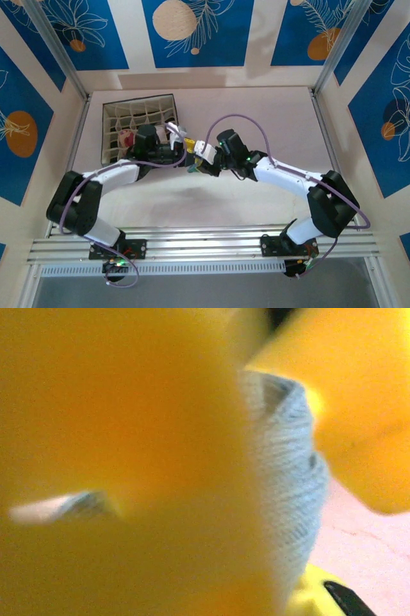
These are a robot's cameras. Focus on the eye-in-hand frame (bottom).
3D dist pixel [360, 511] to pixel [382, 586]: 0.068 m
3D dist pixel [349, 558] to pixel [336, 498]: 0.057 m
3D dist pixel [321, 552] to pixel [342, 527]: 0.034 m
